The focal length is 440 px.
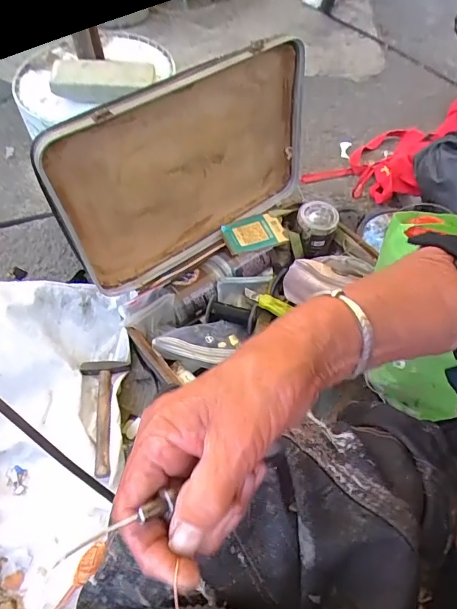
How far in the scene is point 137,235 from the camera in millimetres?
872

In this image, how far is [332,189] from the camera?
3.575 ft

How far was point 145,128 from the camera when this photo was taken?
0.754m

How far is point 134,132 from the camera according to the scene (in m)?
0.748

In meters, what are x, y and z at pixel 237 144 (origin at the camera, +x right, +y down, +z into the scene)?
(0.020, -0.340, 0.925)

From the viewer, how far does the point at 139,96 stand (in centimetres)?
72.9

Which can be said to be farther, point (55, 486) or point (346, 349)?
point (55, 486)

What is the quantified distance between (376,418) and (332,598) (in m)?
0.154

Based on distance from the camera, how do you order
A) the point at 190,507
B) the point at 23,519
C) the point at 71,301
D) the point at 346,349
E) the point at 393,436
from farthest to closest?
1. the point at 71,301
2. the point at 23,519
3. the point at 393,436
4. the point at 346,349
5. the point at 190,507

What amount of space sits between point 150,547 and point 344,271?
69.5 centimetres

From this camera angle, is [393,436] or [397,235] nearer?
[393,436]

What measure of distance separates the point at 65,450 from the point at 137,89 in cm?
64.5

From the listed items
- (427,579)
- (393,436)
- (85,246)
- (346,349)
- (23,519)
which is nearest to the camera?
(346,349)

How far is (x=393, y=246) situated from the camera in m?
0.656

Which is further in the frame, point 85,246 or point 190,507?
point 85,246

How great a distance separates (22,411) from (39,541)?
8.73 inches

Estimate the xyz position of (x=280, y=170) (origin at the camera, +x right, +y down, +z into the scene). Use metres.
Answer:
(0.116, -0.301, 0.975)

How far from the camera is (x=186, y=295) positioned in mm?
861

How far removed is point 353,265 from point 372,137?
0.598 metres

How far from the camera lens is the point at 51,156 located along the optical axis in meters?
0.702

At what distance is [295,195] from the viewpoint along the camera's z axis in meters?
1.060

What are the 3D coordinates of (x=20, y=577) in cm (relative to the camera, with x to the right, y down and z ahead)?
(-32.2, 42.3, 67.4)

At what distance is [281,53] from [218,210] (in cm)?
32.4
